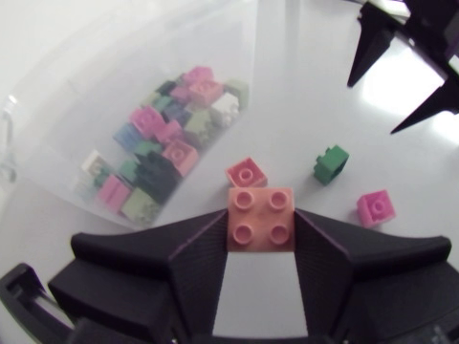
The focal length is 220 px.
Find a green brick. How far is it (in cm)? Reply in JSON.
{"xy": [332, 161], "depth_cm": 21.0}
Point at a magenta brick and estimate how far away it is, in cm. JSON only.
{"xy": [375, 206], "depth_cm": 19.5}
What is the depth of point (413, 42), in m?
0.149
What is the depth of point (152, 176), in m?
0.189
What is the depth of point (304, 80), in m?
0.339
